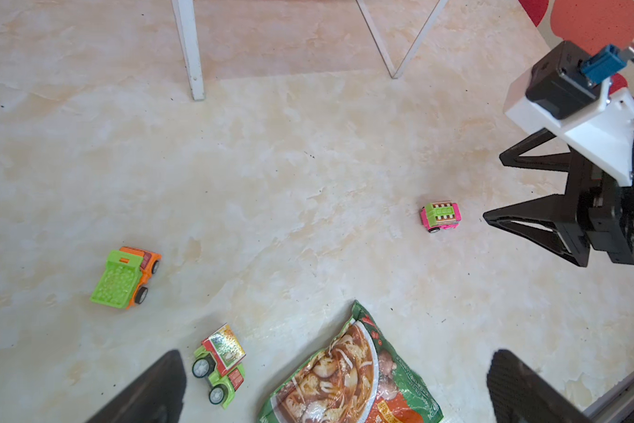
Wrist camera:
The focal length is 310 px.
Align with the snack packet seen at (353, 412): left or right?
=> right
In the end effector frame, what up/down move lines me up with the snack packet?
=> 196 mm down
Still short of the snack packet after the jaws advance 70 mm straight ahead? Answer yes or no.
=> yes
